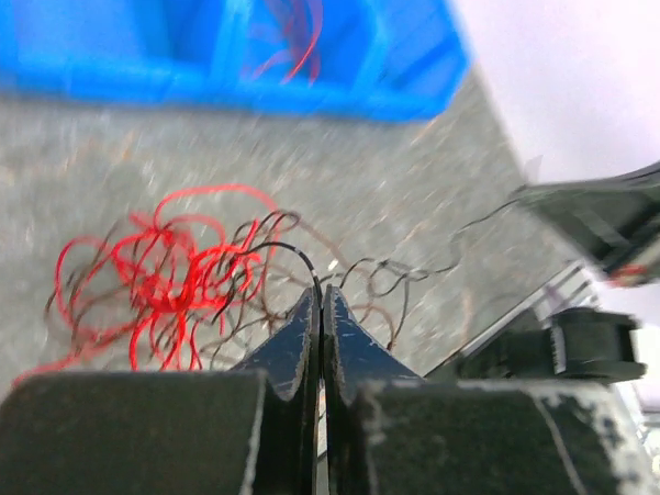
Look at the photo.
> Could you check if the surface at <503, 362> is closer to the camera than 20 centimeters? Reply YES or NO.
NO
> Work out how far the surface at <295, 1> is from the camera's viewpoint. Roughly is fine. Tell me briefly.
I'd estimate 49 centimeters.
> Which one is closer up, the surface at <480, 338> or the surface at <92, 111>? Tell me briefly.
The surface at <92, 111> is closest.
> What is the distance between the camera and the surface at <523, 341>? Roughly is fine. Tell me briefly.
Roughly 52 centimeters.
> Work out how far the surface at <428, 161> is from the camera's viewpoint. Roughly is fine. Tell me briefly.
The depth is 58 centimeters.
